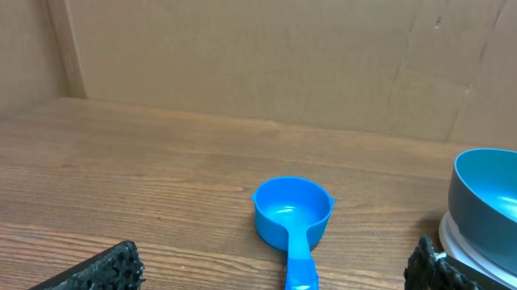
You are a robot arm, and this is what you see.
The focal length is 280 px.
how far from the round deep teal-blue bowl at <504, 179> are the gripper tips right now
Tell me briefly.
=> Estimated at 14.6 inches.
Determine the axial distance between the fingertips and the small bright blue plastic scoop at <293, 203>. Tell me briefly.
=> 9.0 inches in the pointing direction.
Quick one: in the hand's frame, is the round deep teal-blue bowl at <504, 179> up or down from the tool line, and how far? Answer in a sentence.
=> Go 4.1 inches down.
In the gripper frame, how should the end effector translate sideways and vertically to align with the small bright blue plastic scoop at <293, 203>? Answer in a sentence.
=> Shift 0.7 inches right and 5.5 inches down.
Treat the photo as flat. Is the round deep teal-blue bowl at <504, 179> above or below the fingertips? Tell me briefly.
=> The round deep teal-blue bowl at <504, 179> appears above the fingertips in the photo.
